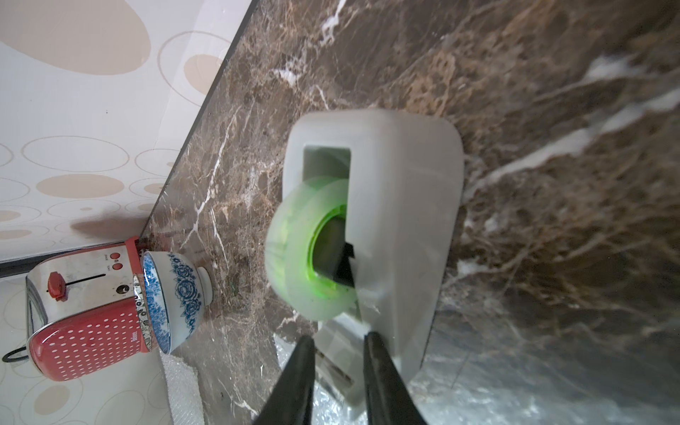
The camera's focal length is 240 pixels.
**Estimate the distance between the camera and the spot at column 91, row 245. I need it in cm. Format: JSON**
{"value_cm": 70}

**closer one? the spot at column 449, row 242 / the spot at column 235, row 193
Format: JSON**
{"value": "spot at column 449, row 242"}

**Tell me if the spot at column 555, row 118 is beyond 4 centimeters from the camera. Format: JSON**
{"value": true}

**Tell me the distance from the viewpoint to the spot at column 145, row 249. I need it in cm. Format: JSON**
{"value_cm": 61}

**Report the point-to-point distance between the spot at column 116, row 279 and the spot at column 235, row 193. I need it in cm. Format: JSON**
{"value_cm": 48}

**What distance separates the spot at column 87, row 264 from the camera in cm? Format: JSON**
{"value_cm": 49}

